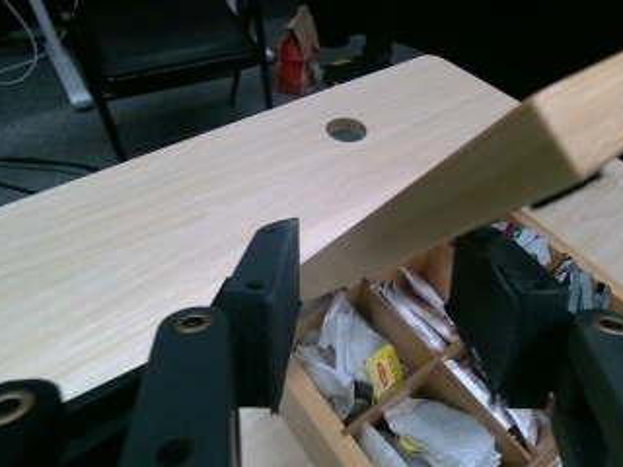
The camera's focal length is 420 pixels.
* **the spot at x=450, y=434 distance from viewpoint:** 0.217 m.
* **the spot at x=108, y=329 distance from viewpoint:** 0.333 m.
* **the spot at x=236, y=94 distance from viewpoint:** 1.651 m.
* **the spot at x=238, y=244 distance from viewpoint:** 0.391 m.
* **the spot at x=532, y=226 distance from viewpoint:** 0.313 m.
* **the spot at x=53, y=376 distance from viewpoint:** 0.309 m.
